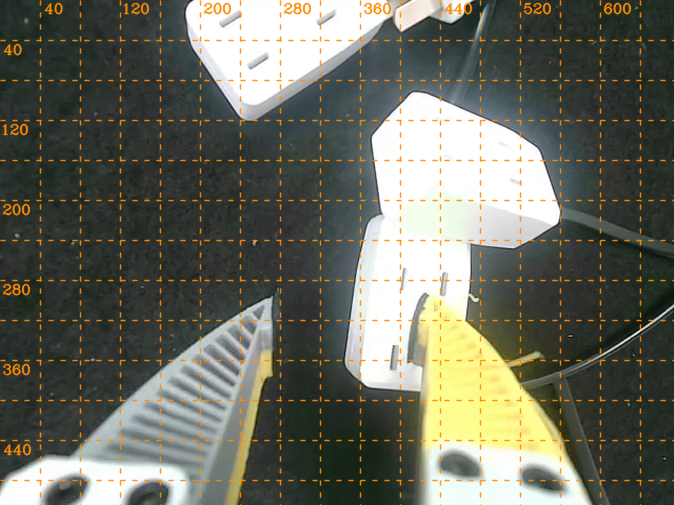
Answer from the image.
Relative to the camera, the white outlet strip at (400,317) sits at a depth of 133 mm.
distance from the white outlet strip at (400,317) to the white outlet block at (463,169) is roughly 43 mm
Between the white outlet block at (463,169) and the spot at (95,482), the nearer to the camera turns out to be the spot at (95,482).
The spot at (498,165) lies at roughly 124 mm from the camera.
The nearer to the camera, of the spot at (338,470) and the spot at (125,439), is the spot at (125,439).
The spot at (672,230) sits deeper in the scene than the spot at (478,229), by 40 mm.
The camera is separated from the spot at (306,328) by 149 mm.
